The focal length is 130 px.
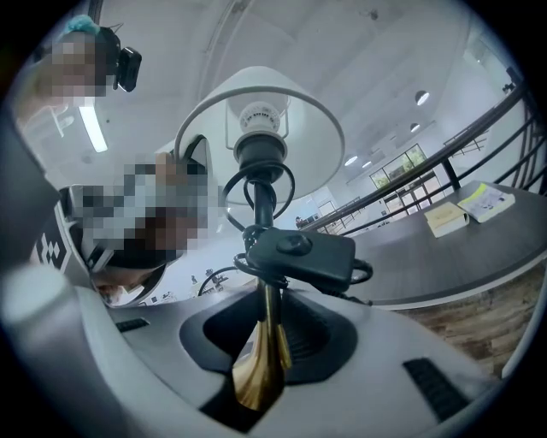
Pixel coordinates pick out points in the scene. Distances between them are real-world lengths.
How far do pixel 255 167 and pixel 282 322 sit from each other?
0.480 feet

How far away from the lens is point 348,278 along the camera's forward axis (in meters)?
0.07

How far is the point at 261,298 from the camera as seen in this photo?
9.8 cm

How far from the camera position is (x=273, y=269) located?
8.8cm

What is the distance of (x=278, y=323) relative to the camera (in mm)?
92

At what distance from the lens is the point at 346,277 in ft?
0.24

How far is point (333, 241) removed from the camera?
0.09 metres

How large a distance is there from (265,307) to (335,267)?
6.6 centimetres

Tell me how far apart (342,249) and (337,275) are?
0.02 meters

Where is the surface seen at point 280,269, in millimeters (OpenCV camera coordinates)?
(4, 36, 87)

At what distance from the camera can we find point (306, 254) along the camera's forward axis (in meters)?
0.09

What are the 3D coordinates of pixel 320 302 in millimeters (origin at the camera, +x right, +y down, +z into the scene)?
(27, 51, 67)

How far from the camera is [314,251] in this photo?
9.0cm

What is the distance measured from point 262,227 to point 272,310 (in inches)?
2.80

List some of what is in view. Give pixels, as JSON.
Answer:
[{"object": "shade", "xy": [318, 141]}, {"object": "black cord switch", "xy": [295, 252]}, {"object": "bulb", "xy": [257, 115]}]
